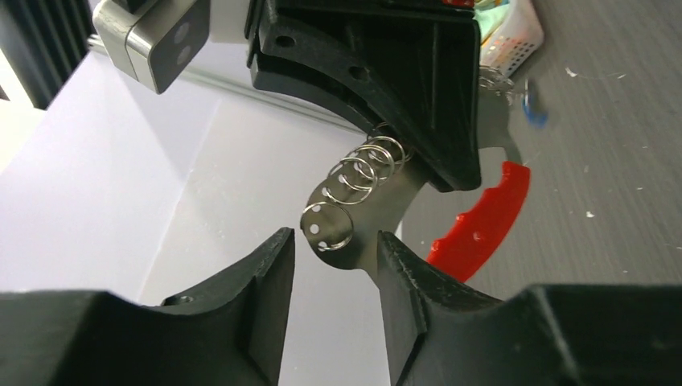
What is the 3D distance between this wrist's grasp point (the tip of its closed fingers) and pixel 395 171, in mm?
45

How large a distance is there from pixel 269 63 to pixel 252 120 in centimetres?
88.8

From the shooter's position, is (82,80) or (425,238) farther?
(82,80)

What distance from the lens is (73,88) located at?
0.86m

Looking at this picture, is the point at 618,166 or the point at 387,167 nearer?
the point at 387,167

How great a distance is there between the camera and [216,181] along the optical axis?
882mm

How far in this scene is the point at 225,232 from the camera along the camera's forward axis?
2.723 ft

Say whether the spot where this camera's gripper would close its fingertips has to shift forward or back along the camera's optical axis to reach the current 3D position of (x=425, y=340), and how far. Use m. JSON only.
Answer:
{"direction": "back", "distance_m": 0.083}

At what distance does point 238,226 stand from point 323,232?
2.424 ft

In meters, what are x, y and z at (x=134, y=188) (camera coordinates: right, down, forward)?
(-0.479, -0.015, 0.803)

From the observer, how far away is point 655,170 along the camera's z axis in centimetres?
37.8

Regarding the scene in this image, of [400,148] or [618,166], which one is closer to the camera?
[400,148]

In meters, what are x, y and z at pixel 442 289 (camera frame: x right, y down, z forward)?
(0.024, 0.022, 0.083)

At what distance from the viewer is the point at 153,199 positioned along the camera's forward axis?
805 millimetres

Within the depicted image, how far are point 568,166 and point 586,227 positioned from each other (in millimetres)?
96

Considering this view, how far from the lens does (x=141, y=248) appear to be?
0.75 m

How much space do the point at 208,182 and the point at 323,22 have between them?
803mm

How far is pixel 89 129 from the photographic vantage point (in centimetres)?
82.8

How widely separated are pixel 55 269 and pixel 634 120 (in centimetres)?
98.5

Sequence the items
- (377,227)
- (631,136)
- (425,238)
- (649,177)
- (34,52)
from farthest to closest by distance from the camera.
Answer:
(34,52), (425,238), (631,136), (649,177), (377,227)

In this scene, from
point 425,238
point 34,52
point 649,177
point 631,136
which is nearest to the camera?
point 649,177

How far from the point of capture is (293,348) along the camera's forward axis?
29.88 inches

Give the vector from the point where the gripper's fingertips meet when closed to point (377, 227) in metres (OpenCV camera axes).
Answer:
(0.020, -0.003, 0.013)

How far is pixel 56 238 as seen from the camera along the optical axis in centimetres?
70.4

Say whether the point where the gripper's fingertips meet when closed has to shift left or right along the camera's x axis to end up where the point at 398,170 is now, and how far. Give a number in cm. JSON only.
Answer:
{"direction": "right", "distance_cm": 3.1}

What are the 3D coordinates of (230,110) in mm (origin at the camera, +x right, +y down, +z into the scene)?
(-316, -243, 994)

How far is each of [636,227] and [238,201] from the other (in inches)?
30.19
